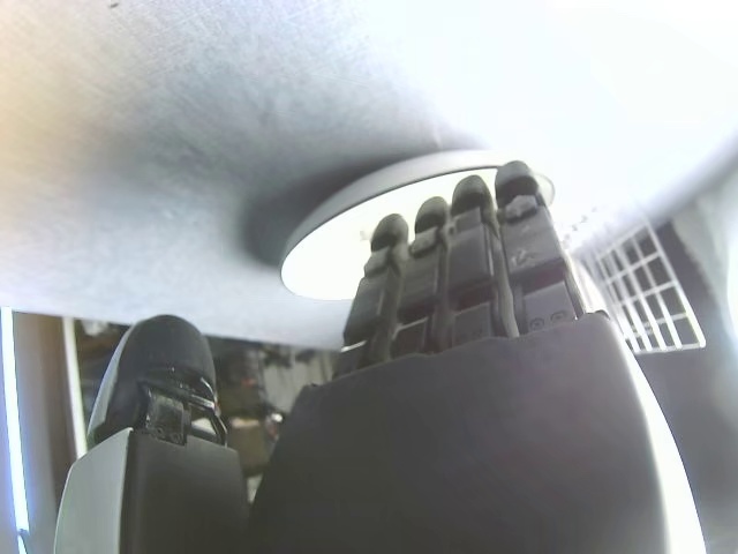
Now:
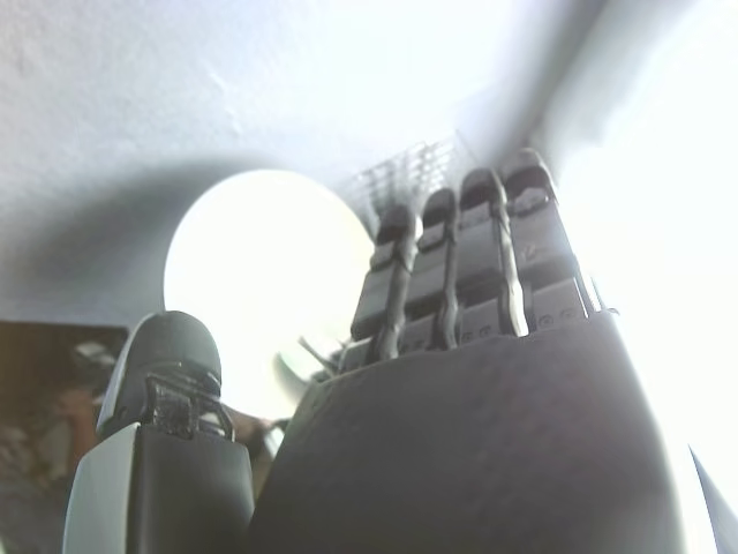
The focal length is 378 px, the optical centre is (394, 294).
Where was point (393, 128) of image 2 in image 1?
[576, 181]
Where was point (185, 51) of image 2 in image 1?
[416, 98]
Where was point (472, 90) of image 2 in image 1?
[676, 146]
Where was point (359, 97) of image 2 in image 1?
[559, 149]
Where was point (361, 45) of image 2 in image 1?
[593, 97]
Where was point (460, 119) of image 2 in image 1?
[647, 174]
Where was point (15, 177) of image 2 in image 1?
[208, 208]
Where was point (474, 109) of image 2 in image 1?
[667, 165]
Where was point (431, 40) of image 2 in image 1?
[667, 95]
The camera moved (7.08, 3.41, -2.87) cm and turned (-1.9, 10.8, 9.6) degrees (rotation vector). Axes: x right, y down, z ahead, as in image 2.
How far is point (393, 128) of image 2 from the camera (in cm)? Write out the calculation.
Same point in image 1: (576, 181)
Lens distortion: small
With the camera's turn undone = (576, 181) rotated by (1.9, -10.8, -9.6) degrees = (476, 153)
Shift in x = 476 − 393 = 83 px
Pixels from centre = 476 − 394 = 82 px
Depth = (focal length × move right − pixels from centre × move ahead) / shift = (378 × 7.08 − 82 × (-2.87)) / 83 = (2676.24 − (-235.34)) / 83 = 2911.58 / 83 = 35.1 cm
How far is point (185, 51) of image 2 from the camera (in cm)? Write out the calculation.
Same point in image 1: (416, 98)
Lens distortion: small
With the camera's turn undone = (416, 98) rotated by (1.9, -10.8, -9.6) degrees = (309, 84)
Shift in x = 309 − 185 = 124 px
Pixels from centre = 309 − 394 = -85 px
Depth = (focal length × move right − pixels from centre × move ahead) / shift = (378 × 7.08 − (-85) × (-2.87)) / 124 = (2676.24 − 243.95) / 124 = 2432.29 / 124 = 19.6 cm
